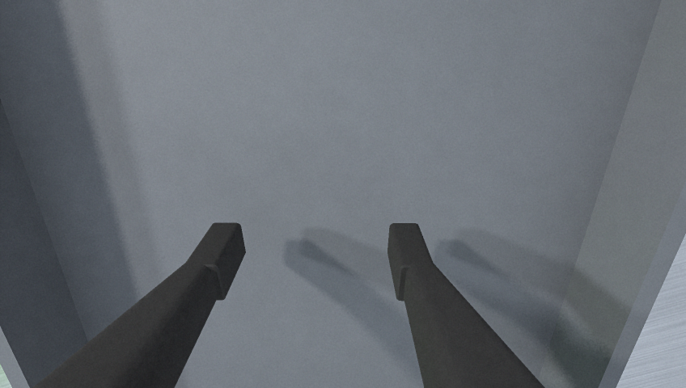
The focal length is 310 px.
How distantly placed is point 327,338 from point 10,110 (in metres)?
0.15

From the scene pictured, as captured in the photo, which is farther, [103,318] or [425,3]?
[103,318]

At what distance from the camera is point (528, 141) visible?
11.5 centimetres

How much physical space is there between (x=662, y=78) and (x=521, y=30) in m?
0.05

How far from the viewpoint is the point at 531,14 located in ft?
0.33

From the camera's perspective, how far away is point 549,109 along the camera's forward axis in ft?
0.36

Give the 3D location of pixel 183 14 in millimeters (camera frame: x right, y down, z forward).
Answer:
(-52, -59, 101)

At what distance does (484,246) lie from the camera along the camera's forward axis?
13.1cm

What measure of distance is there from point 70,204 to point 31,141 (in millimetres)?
27

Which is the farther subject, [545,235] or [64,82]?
[545,235]

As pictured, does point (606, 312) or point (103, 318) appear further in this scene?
point (103, 318)

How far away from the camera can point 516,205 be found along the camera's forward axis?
0.12 m

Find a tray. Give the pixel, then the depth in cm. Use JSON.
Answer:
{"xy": [323, 167], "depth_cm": 11.9}

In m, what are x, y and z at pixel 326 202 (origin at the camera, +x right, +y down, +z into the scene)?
(-0.007, 0.003, 0.124)

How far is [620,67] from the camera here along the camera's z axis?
106 millimetres

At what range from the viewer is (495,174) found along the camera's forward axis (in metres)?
0.12

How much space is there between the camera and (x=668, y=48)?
9.7cm

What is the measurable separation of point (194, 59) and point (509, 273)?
151mm
